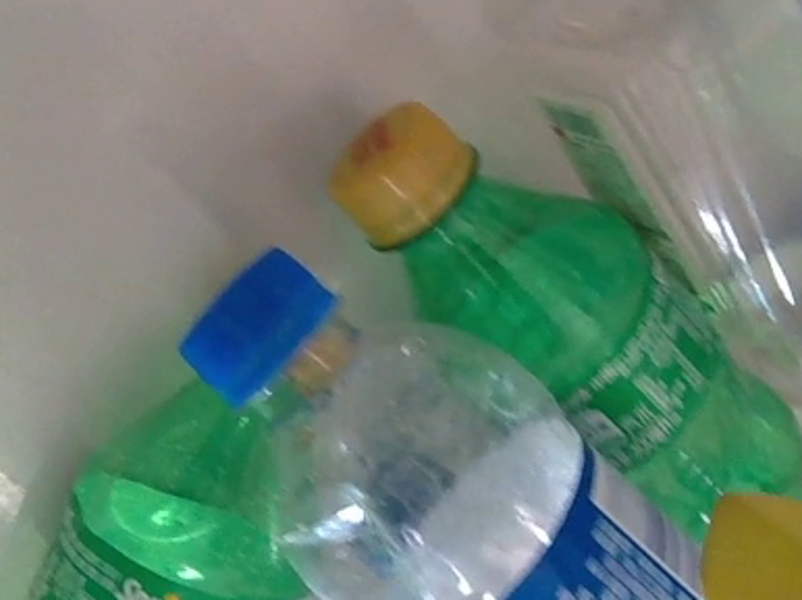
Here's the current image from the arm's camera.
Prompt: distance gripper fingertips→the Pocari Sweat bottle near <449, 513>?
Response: 5.9 centimeters

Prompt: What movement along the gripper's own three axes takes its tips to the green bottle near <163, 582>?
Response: left: 3.3 centimeters, down: 6.3 centimeters, forward: 4.8 centimeters

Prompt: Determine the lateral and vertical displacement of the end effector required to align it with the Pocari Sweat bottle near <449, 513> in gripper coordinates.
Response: right: 2.2 centimeters, down: 3.6 centimeters

